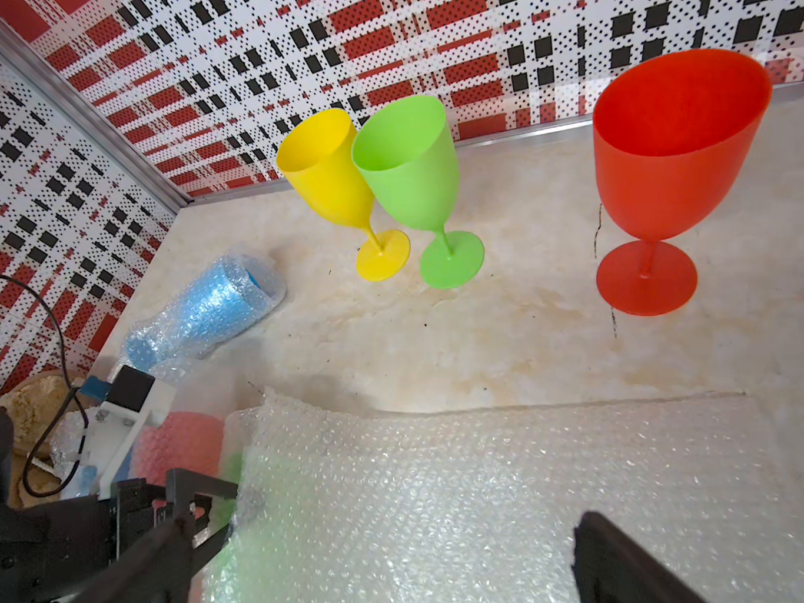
For the jaws to reach the green goblet located at (409, 163), they need to travel 2 centimeters right, 6 centimeters up and 26 centimeters forward.
Of the two candidates, the bubble wrap sheet located at (233, 295) and the red goblet located at (676, 116), the one nearest the TCP is the red goblet.
